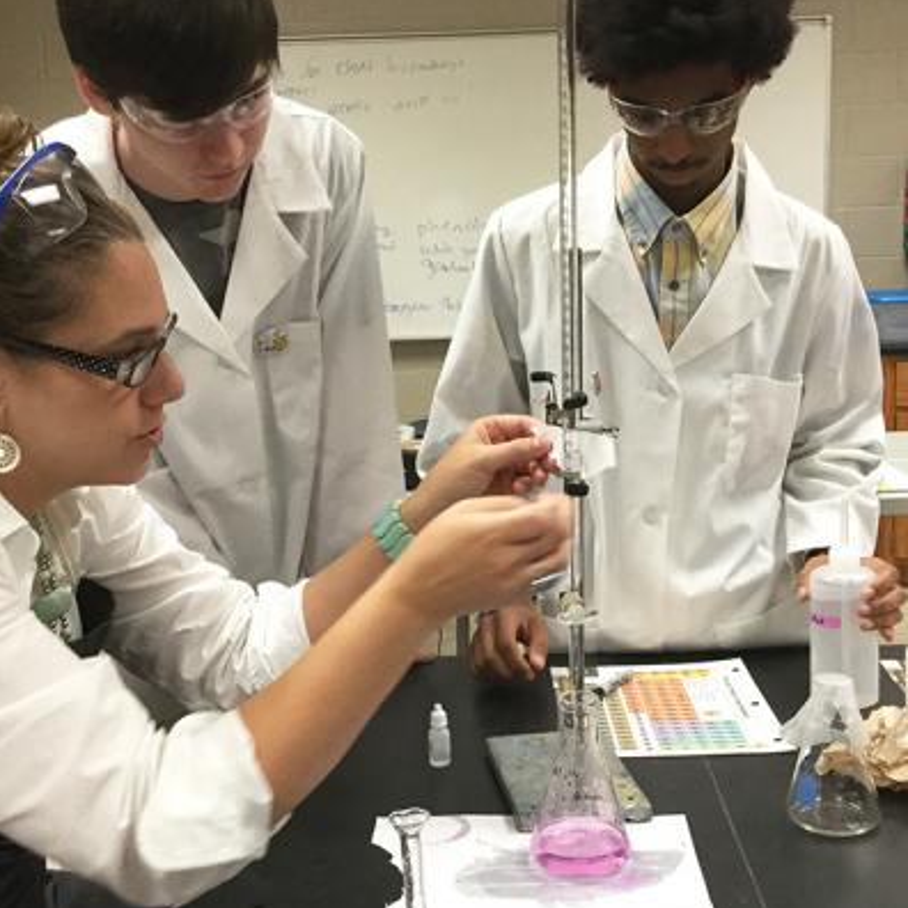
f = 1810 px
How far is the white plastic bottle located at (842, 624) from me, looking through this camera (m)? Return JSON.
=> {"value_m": 1.656}
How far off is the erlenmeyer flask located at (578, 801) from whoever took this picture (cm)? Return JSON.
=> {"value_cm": 148.6}
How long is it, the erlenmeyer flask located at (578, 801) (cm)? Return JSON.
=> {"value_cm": 15.2}
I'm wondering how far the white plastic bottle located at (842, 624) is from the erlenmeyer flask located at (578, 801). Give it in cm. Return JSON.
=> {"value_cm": 34.0}
